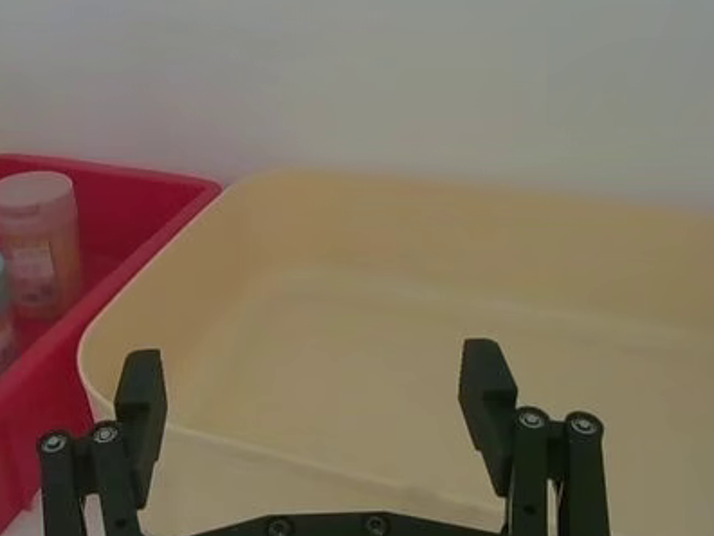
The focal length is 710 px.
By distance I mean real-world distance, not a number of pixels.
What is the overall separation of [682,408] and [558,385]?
0.061m

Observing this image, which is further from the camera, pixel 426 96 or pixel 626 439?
pixel 426 96

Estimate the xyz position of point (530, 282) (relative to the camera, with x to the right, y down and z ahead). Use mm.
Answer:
(107, 8, 454)

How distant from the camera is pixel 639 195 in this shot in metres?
0.430

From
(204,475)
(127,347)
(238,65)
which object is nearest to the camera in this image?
(204,475)

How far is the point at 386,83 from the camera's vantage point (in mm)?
428

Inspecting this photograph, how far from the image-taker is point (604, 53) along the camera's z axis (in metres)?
0.395

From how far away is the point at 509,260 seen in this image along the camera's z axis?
0.452 metres

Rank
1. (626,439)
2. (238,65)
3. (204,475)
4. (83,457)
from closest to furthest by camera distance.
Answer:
(83,457) → (204,475) → (626,439) → (238,65)

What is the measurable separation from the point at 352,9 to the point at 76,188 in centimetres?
22.0

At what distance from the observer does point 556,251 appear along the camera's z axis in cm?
44.3

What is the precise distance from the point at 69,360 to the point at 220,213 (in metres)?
0.137

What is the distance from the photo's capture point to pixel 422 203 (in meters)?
0.447

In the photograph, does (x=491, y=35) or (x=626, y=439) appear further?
(x=491, y=35)

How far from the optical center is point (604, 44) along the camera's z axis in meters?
0.392

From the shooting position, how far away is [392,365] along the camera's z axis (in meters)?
0.412

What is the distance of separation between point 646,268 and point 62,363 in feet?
1.079

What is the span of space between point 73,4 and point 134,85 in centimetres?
6.5

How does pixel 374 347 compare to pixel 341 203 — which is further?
pixel 341 203

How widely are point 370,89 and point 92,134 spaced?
0.201 meters

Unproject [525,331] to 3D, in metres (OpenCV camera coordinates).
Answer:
(0.100, 0.037, 0.442)

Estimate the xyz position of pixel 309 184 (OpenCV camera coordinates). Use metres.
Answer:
(-0.031, -0.054, 0.454)

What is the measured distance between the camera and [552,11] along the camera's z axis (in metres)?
0.389
